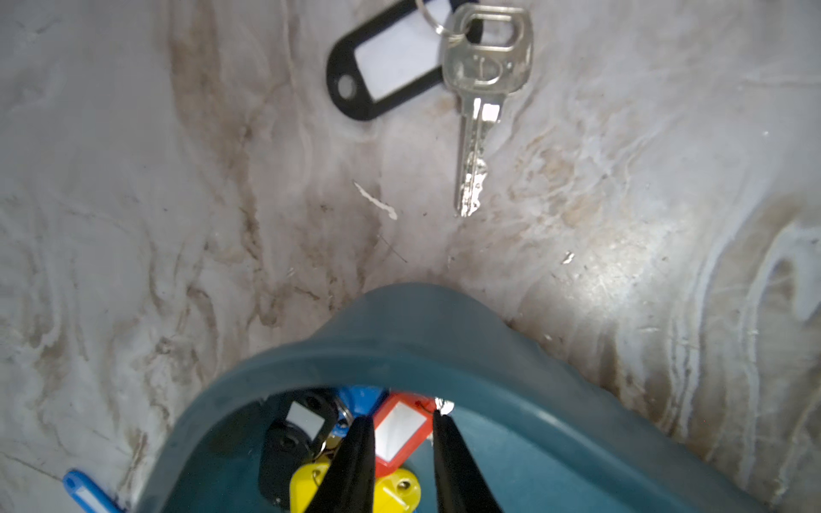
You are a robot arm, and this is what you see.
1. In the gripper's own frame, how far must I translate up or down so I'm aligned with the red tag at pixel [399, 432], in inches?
down 0.8
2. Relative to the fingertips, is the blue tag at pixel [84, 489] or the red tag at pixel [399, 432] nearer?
red tag
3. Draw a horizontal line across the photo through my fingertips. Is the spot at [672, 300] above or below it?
above
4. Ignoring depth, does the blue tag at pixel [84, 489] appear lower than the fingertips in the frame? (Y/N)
Y
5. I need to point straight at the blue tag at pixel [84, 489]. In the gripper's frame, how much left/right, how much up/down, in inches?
left 7.8, down 4.2
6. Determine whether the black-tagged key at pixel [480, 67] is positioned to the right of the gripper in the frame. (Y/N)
Y
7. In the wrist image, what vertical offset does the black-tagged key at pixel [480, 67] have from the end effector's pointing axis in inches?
up 3.9
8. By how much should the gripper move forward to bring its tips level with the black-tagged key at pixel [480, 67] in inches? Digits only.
1.4
